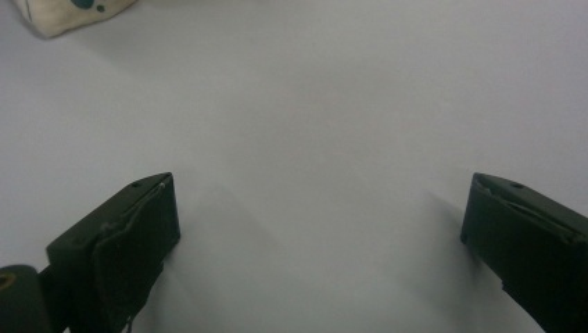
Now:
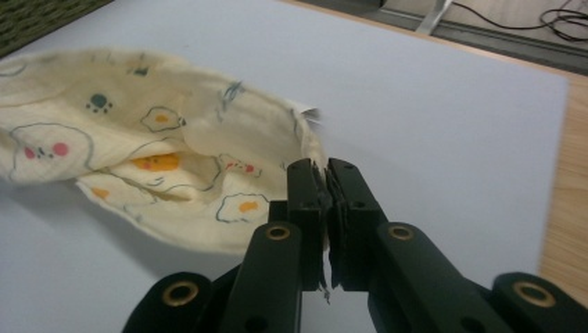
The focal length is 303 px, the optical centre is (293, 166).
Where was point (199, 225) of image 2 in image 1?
out of view
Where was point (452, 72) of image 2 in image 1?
out of view
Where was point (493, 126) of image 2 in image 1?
out of view
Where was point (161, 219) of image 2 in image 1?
out of view
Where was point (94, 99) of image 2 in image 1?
out of view
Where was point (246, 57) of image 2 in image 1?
out of view
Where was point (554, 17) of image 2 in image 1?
out of view
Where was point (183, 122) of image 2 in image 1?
out of view
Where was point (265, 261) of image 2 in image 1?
on the gripper
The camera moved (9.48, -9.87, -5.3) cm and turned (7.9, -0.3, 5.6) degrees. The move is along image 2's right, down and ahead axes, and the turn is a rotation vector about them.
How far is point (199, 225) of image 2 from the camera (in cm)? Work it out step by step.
Same point in image 1: out of view, so can't triangulate
Estimated depth ≈ 18.2 cm
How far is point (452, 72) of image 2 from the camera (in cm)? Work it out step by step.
Same point in image 1: out of view, so can't triangulate
Estimated depth ≈ 28.9 cm
